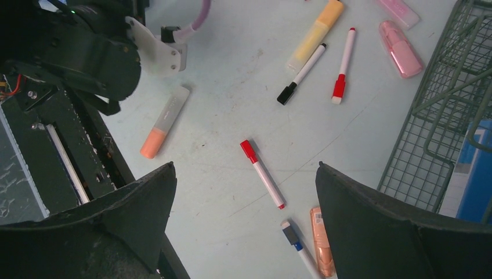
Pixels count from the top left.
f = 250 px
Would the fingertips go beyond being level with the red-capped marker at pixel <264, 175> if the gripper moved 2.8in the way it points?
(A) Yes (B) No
(B)
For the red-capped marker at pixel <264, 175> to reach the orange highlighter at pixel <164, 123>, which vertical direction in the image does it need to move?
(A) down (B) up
(B)
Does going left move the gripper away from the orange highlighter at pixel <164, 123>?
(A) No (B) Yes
(A)
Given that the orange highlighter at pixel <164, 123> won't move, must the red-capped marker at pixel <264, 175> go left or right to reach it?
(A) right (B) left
(B)
